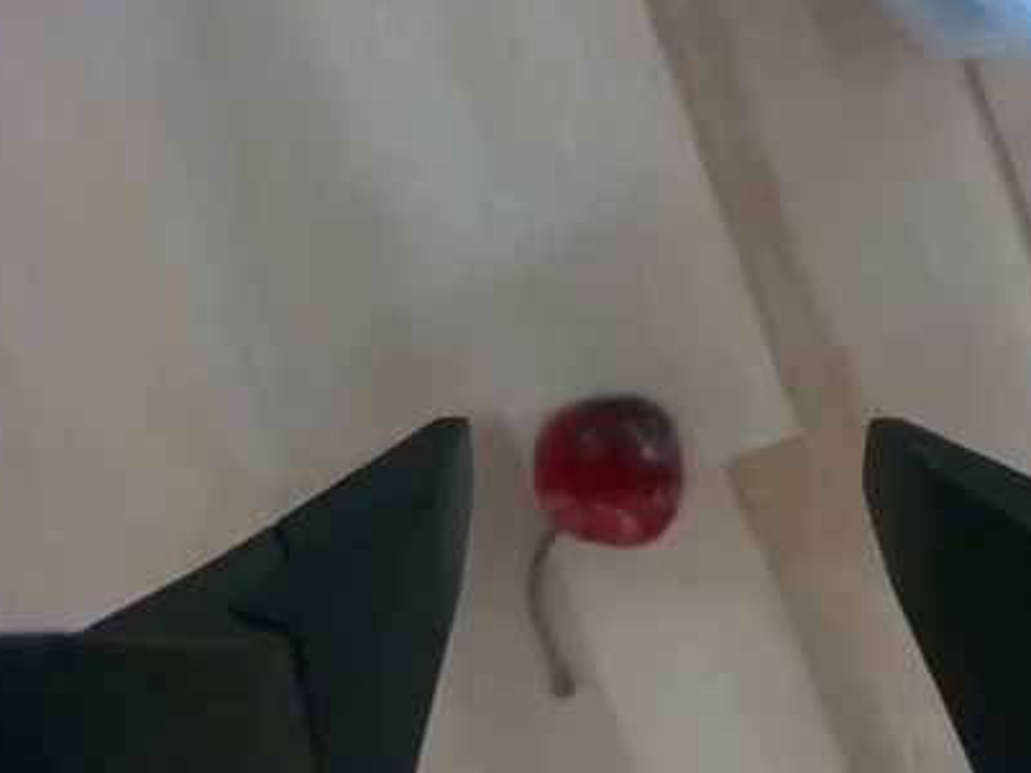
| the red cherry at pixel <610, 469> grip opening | 2.3 centimetres |
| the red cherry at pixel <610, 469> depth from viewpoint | 12.4 centimetres |
